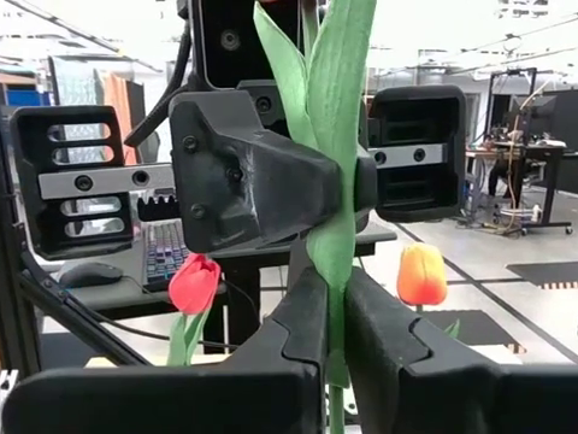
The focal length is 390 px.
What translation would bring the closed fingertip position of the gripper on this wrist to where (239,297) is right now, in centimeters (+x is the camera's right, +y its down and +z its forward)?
(-12.4, 16.1, 76.6)

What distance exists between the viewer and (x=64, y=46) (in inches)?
171.64

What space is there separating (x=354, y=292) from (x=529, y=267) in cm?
393.3

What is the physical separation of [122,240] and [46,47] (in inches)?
207.41

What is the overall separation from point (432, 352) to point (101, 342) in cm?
52.8

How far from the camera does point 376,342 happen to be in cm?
7.1

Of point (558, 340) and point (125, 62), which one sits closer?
point (558, 340)

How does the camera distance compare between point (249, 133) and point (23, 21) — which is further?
point (23, 21)

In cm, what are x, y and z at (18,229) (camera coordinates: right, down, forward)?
(-31.3, 1.5, 45.1)

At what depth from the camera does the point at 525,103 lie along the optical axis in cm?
430.0

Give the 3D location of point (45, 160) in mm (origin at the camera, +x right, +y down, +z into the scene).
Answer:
(-95, -22, 151)

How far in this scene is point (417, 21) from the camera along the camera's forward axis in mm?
4541

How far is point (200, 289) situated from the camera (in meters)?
0.26

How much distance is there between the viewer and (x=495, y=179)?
4.60 metres

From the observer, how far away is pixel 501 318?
2559 mm

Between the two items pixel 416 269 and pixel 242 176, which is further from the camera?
pixel 416 269

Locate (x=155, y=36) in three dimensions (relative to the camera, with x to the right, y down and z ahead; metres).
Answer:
(-1.544, -2.090, 4.516)

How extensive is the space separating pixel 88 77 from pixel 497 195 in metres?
4.71

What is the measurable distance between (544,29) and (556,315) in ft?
12.03

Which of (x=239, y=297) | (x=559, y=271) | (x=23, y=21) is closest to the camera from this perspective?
(x=239, y=297)

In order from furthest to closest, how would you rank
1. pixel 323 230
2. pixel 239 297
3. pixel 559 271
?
pixel 559 271 → pixel 239 297 → pixel 323 230

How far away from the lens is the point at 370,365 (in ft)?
0.24

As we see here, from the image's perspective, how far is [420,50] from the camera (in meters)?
4.69

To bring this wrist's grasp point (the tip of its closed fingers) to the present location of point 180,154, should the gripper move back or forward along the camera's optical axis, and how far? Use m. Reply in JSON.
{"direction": "forward", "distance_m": 0.035}

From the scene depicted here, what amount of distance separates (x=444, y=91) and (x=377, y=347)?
147 mm

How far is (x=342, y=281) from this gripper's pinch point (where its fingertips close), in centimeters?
1.4

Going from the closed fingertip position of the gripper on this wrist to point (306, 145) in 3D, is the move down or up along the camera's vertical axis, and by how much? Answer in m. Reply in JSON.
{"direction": "up", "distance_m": 0.039}
